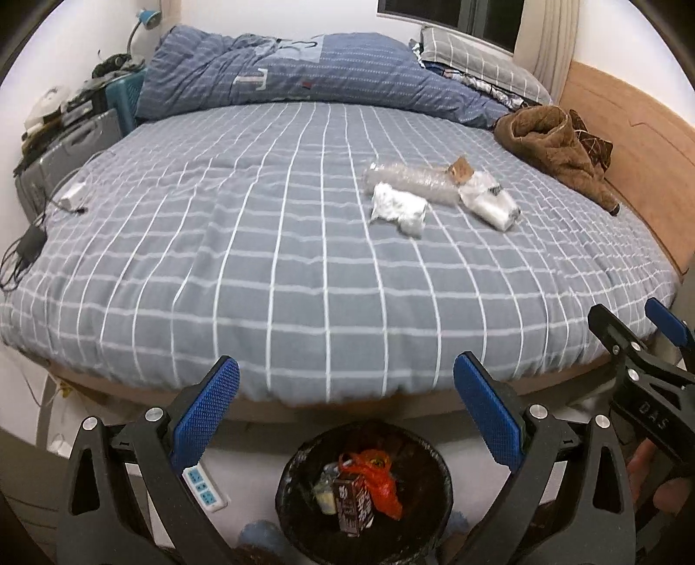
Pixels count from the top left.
Between point x=514, y=217 and point x=400, y=88, which is at greater depth?
A: point x=514, y=217 B: point x=400, y=88
Answer:
B
Which of point x=126, y=373 and point x=249, y=157 is the camera farther from?
A: point x=126, y=373 B: point x=249, y=157
Answer:
B
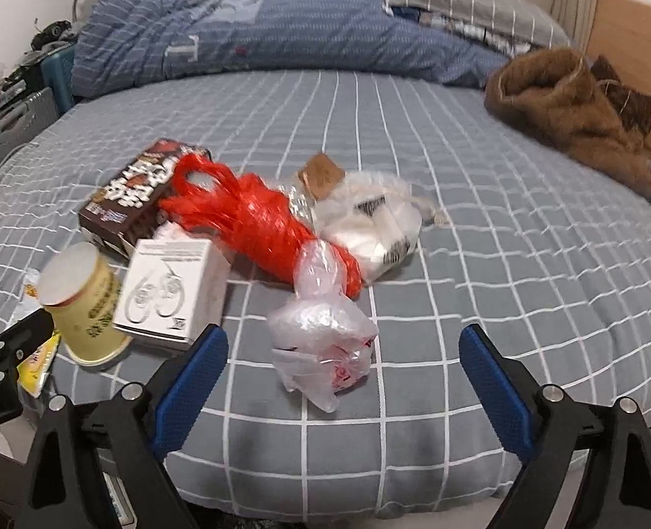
Between point x=157, y=145 and point x=436, y=464, which is at greater depth?
A: point x=157, y=145 B: point x=436, y=464
Answer:
A
Which of point x=515, y=417 and point x=266, y=64 is the camera farther from?
A: point x=266, y=64 B: point x=515, y=417
Answer:
A
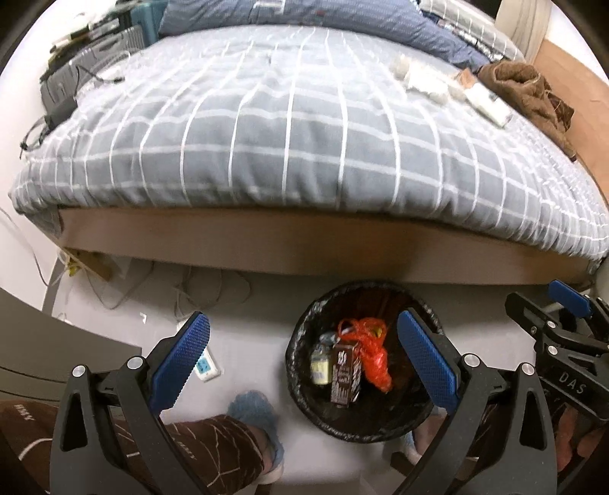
Between point x=351, y=91 and point x=251, y=292, which is at greater depth?
A: point x=351, y=91 B: point x=251, y=292
Answer:
B
Which of point x=141, y=292 and point x=286, y=216 is the camera farther from?
A: point x=141, y=292 B: point x=286, y=216
Answer:
A
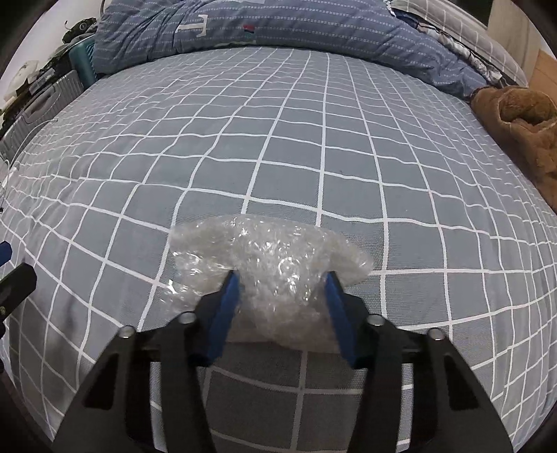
Between point x=135, y=105 and point x=136, y=91, which is at greater depth?
A: point x=135, y=105 B: point x=136, y=91
Answer:
B
Which of point x=226, y=378 and point x=449, y=244 is the camera farther from?
A: point x=449, y=244 B: point x=226, y=378
Answer:
A
